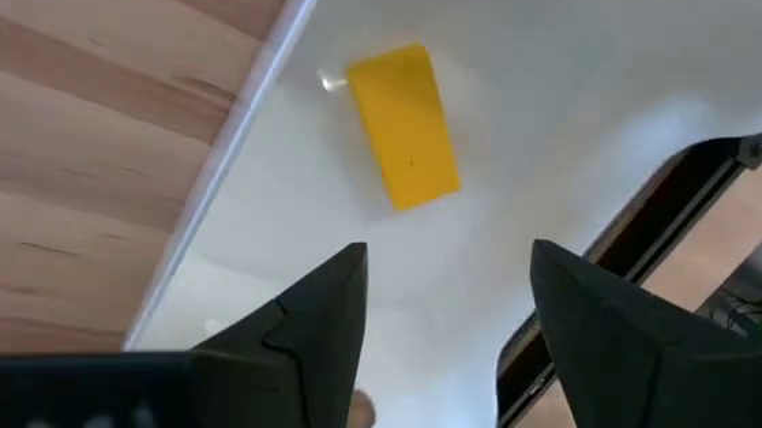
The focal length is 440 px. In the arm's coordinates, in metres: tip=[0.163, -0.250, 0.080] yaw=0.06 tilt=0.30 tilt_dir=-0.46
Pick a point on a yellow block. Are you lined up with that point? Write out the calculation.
Yellow block: at (401, 146)
Spot straight below the gripper: (388, 143)
Offset right in the picture: about 0.005 m
Offset up in the picture: about -0.002 m
Picture right, in the arm's axes = (cos(yaw), sin(yaw)) = (cos(0.06), sin(0.06)) = (0.998, 0.060)
Picture up, in the arm's axes = (-sin(yaw), cos(yaw)) = (-0.060, 0.998)
Move = offset right * picture right + offset up * picture up = 0.005 * (0.998, 0.060) + (-0.002) * (-0.060, 0.998) = (0.005, -0.002) m
Goal = tip + move = (0.163, -0.250) + (0.005, -0.002) = (0.168, -0.252) m
Distance to move = sqrt(0.005^2 + (-0.002)^2) = 0.005 m
Lined up (within 0.02 m)? 0.005 < 0.02, so yes
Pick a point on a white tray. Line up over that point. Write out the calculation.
White tray: at (567, 101)
Spot straight below the gripper: (388, 143)
Offset right in the picture: about 0.089 m
Offset up in the picture: about 0.004 m
Picture right, in the arm's axes = (cos(yaw), sin(yaw)) = (cos(0.06), sin(0.06)) = (0.998, 0.060)
Picture up, in the arm's axes = (-sin(yaw), cos(yaw)) = (-0.060, 0.998)
Move = offset right * picture right + offset up * picture up = 0.089 * (0.998, 0.060) + 0.004 * (-0.060, 0.998) = (0.089, 0.009) m
Goal = tip + move = (0.163, -0.250) + (0.089, 0.009) = (0.252, -0.241) m
Distance to move = sqrt(0.089^2 + 0.009^2) = 0.089 m
Lined up before moving (within 0.02 m)? 0.089 >= 0.02, so no
